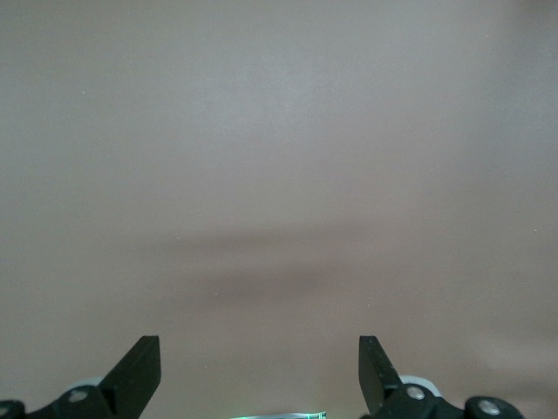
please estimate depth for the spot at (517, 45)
In this image, the depth of the spot at (517, 45) is roughly 57 centimeters.
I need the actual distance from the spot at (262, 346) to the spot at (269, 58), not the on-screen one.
Measured in 3D, the distance from the spot at (262, 346) to the spot at (269, 58) is 52 centimeters.
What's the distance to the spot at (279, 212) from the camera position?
In camera coordinates, the spot at (279, 212) has a depth of 61 centimeters.
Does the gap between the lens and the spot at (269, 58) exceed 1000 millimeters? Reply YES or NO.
NO
